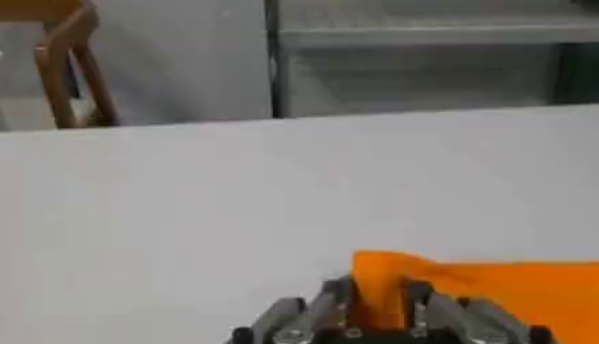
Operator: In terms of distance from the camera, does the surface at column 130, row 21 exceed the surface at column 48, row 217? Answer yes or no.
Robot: Yes.
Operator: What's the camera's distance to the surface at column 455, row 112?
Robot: Approx. 42.5 cm.
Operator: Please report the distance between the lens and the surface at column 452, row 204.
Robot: Approx. 29.7 cm.
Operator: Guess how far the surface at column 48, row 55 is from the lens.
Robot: Approx. 99.5 cm.
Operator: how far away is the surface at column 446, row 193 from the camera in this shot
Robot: Approx. 30.9 cm.
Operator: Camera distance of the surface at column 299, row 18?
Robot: Approx. 110.5 cm.
